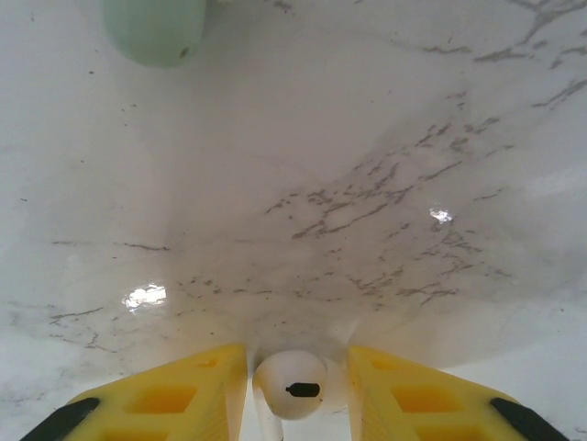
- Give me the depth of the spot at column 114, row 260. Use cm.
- 8 centimetres
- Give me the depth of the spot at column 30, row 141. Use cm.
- 7 centimetres
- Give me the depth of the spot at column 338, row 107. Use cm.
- 7 centimetres
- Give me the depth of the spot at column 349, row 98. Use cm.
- 7 centimetres
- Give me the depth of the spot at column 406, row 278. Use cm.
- 8 centimetres
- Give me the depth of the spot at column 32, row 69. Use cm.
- 6 centimetres
